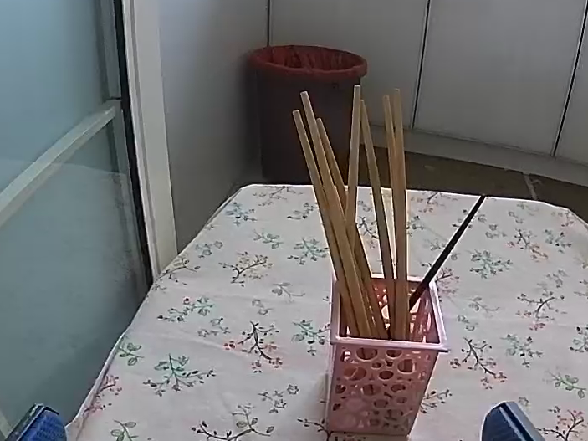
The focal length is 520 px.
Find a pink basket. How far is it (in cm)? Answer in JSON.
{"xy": [376, 379], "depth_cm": 34.3}
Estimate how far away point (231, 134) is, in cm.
112.1
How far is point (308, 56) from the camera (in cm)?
119.2
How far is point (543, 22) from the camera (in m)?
1.04
